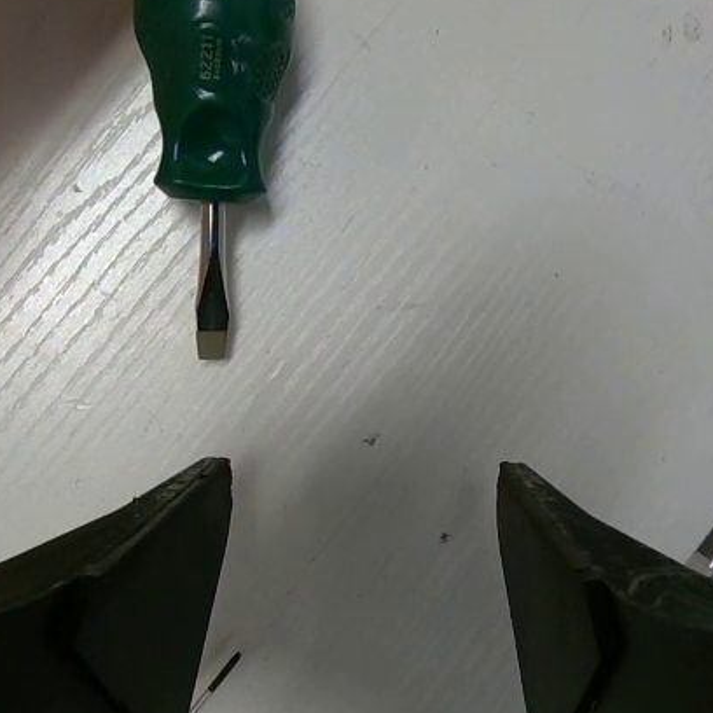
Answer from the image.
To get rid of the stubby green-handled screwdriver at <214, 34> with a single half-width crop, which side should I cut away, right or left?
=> left
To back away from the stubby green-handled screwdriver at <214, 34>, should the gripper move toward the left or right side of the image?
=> right
